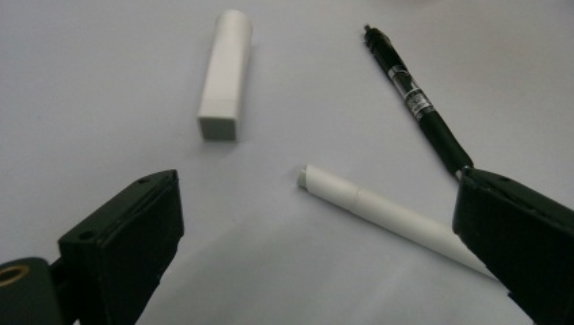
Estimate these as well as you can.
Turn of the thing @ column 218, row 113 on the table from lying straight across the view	89 deg
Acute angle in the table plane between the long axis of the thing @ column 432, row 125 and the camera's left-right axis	76 deg
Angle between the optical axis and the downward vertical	34 deg
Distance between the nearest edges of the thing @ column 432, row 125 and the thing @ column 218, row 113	8.5 centimeters
